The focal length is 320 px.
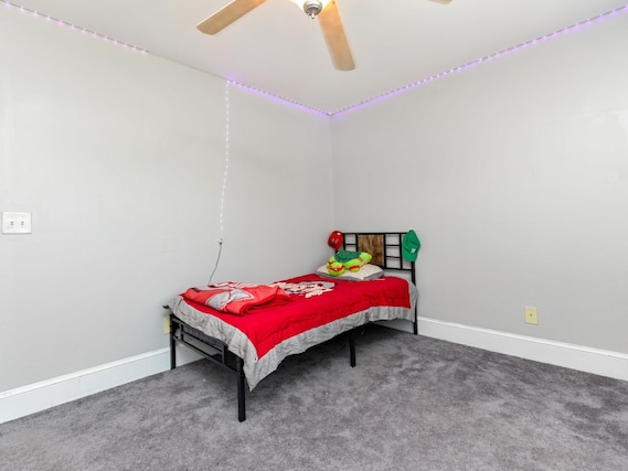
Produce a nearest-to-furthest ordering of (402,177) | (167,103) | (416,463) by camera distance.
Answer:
1. (416,463)
2. (167,103)
3. (402,177)

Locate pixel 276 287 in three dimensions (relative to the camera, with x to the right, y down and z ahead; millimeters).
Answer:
(-257, 354, 2177)

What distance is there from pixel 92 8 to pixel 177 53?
57 cm

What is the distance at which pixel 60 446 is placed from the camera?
1513 millimetres

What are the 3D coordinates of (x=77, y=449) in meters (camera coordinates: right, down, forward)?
(-1.12, 1.01, 1.49)

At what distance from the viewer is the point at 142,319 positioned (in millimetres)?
2268

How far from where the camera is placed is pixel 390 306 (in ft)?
9.00

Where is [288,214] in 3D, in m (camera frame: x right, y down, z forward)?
(-0.26, -0.22, 3.27)

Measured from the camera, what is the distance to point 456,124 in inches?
111

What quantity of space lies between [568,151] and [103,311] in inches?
133

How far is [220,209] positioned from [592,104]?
2809 millimetres

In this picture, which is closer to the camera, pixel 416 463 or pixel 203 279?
pixel 416 463

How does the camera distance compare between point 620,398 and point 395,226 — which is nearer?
point 620,398

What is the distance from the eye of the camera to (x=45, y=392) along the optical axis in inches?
73.1

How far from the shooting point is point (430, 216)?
2.99 m

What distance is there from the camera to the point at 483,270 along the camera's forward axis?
2.70 meters

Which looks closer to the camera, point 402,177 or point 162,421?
point 162,421

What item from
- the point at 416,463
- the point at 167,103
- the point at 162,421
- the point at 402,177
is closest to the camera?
the point at 416,463

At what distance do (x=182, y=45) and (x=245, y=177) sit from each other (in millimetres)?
1084

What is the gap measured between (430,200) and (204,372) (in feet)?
7.85

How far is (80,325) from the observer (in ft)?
6.58

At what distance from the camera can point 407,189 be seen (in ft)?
10.3

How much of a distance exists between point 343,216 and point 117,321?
2.40 metres
